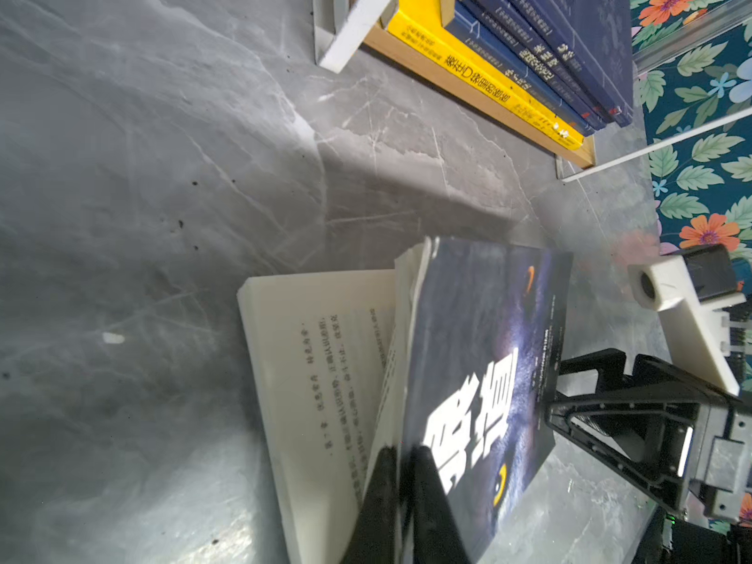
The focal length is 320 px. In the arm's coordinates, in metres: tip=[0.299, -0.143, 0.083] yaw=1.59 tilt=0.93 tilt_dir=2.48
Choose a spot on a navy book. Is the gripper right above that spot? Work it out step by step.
Navy book: at (584, 28)
Where the gripper would land: (325, 428)
Gap right in the picture ≈ 0.115 m
Gap up in the picture ≈ 0.209 m
Picture right, in the arm's axes = (cos(yaw), sin(yaw)) = (cos(1.59), sin(1.59)) = (-0.019, 1.000)
Picture up, in the arm's axes = (-sin(yaw), cos(yaw)) = (-1.000, -0.019)
Move = gap right × picture right + gap up × picture up = 0.115 × (-0.019, 1.000) + 0.209 × (-1.000, -0.019) = (-0.211, 0.111) m
Goal = tip + move = (0.299, -0.143) + (-0.211, 0.111) = (0.088, -0.032) m
Distance to move = √((-0.211)² + 0.111²) = 0.238 m
Lined up (within 0.02 m)? 0.238 ≥ 0.02, so no
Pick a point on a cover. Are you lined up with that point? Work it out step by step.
Cover: at (490, 306)
Where the gripper would land: (325, 428)
Gap right in the picture ≈ 0.045 m
Gap up in the picture ≈ 0.047 m
Picture right, in the arm's axes = (cos(yaw), sin(yaw)) = (cos(1.59), sin(1.59)) = (-0.019, 1.000)
Picture up, in the arm's axes = (-sin(yaw), cos(yaw)) = (-1.000, -0.019)
Move = gap right × picture right + gap up × picture up = 0.045 × (-0.019, 1.000) + 0.047 × (-1.000, -0.019) = (-0.048, 0.044) m
Goal = tip + move = (0.299, -0.143) + (-0.048, 0.044) = (0.251, -0.099) m
Distance to move = √((-0.048)² + 0.044²) = 0.065 m
Lined up (within 0.02 m)? 0.065 ≥ 0.02, so no
